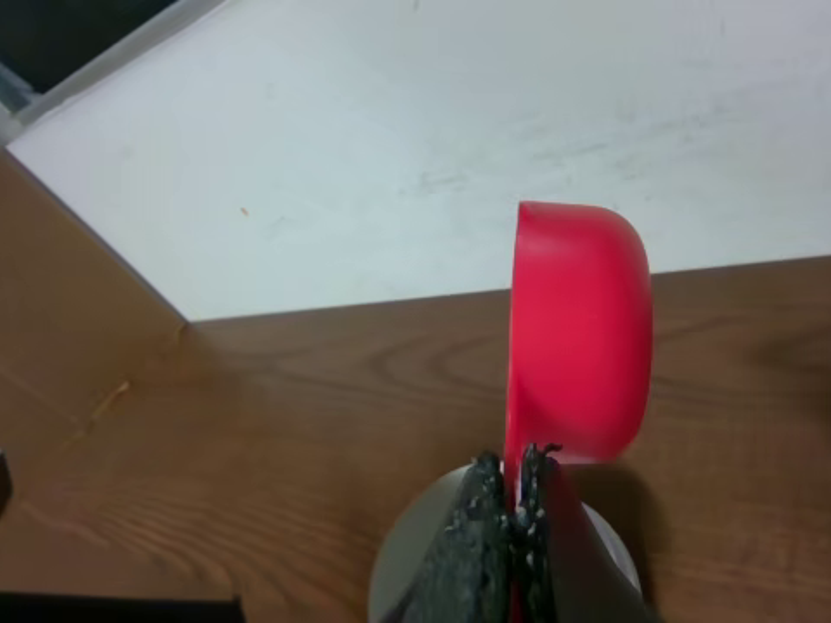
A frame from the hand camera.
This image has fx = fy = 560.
How far should you strafe to line up with the red measuring scoop?
15 mm right
Please tell me the depth of the red measuring scoop as seen from the camera.
102 mm
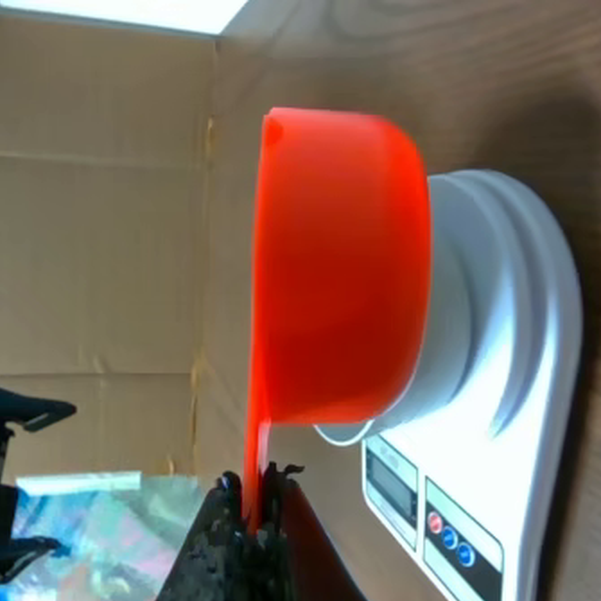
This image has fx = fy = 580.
How far should you strafe to line up with the scale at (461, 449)?
110 mm right
Please tell me the depth of the scale as seen from the camera.
287 mm
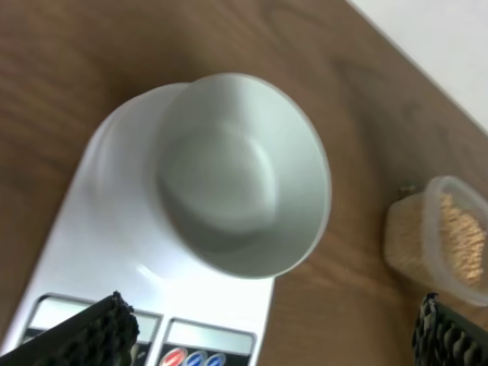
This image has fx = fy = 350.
How far should you strafe to line up with the scale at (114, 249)?
96 mm left
Please tell me the depth of the scale as seen from the camera.
208 mm
